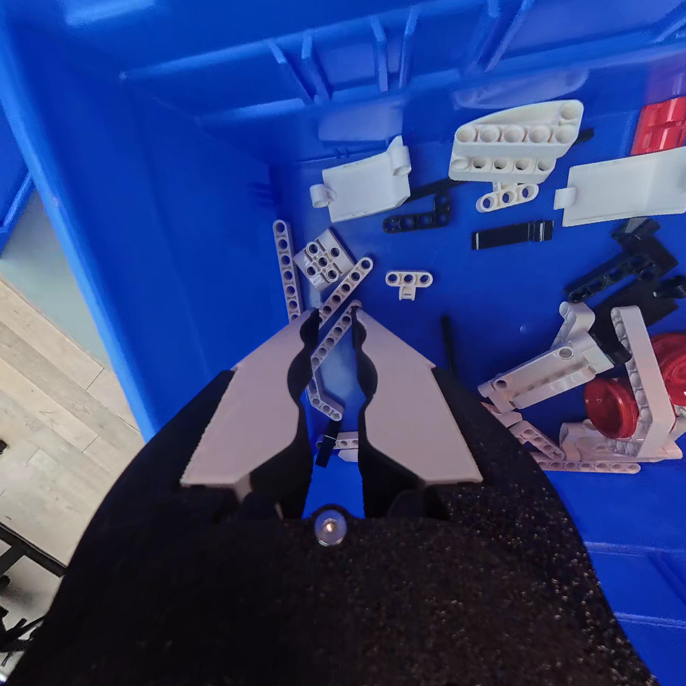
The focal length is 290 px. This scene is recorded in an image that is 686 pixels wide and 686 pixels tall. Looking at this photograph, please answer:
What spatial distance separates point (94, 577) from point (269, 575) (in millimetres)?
31

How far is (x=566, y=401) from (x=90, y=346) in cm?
31.2

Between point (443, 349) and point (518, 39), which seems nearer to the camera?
point (518, 39)

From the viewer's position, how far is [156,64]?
0.07 metres

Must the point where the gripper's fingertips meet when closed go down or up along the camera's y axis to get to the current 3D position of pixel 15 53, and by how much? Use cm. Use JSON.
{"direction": "up", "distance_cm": 4.2}

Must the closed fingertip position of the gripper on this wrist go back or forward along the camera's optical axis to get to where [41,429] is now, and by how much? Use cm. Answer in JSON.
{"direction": "forward", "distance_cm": 112.2}

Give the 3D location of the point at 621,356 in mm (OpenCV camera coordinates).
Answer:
(128, 6, 132)

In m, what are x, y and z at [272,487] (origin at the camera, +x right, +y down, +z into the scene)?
(-0.016, 0.033, 0.067)

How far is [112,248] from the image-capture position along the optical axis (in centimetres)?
7.3

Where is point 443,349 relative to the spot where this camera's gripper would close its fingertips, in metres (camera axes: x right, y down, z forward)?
(0.058, 0.018, 0.013)

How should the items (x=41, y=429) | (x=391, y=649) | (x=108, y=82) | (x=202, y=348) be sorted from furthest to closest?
(x=41, y=429)
(x=202, y=348)
(x=108, y=82)
(x=391, y=649)

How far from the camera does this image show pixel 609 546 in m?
0.14

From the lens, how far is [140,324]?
0.08 meters

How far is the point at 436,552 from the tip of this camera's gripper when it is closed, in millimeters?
116

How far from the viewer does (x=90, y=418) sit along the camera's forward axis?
3.969 ft

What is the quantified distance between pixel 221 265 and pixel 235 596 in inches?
4.05

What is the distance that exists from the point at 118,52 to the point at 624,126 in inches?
6.90

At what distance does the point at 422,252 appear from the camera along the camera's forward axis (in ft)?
0.49

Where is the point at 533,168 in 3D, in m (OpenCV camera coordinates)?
(0.076, -0.069, 0.115)

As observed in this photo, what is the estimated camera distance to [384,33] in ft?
0.22

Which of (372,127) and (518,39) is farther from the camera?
(372,127)

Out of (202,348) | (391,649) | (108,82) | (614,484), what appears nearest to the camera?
(391,649)

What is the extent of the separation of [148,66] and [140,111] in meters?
0.01

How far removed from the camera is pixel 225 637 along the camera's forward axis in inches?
1.57

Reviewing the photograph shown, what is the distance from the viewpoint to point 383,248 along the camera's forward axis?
0.15m

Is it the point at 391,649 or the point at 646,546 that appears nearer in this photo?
the point at 391,649

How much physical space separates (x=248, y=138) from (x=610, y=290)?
0.18 m
